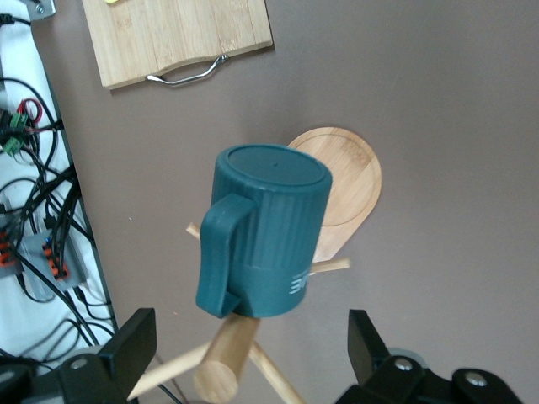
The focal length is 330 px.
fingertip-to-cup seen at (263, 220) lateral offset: 5mm to the right
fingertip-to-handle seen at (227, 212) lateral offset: 13mm to the left
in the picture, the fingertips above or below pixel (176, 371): above
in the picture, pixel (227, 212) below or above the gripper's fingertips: above
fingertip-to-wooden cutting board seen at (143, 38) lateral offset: 161mm to the left
